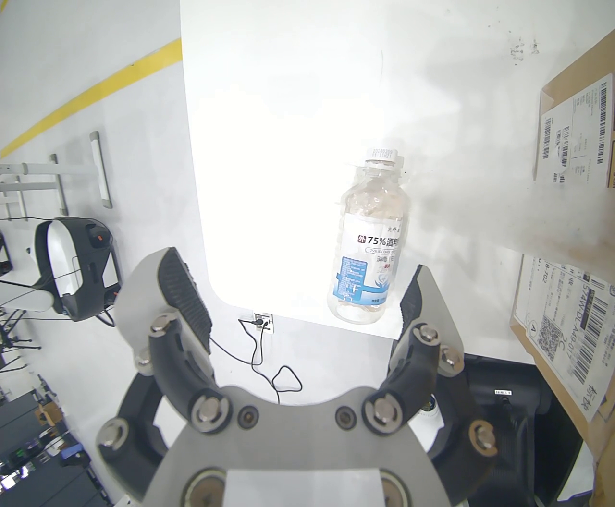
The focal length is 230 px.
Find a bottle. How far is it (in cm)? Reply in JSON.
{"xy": [375, 205], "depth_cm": 21.2}
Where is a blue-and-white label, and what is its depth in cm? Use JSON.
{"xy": [370, 242], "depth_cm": 21.9}
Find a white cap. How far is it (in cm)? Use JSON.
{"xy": [381, 155], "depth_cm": 21.2}
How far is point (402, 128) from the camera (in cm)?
23.4
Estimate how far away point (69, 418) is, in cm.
314.2
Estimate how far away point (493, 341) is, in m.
0.249
